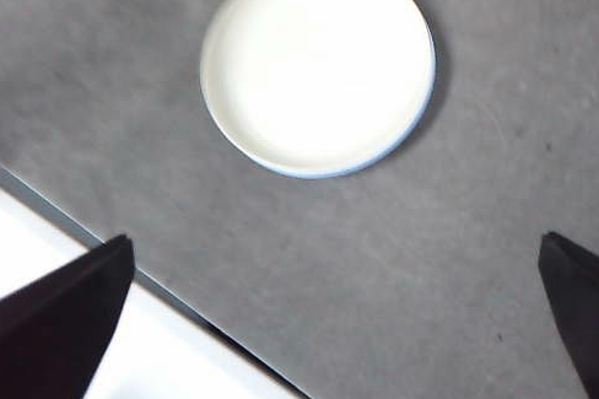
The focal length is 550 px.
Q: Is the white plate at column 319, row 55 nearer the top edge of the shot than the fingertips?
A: yes
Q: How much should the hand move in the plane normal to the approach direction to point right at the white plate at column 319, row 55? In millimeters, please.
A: 15 millimeters to the left / 57 millimeters down
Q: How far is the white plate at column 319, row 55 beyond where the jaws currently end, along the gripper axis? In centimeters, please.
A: 38.7 centimeters
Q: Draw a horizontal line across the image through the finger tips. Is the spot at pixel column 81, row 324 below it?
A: yes
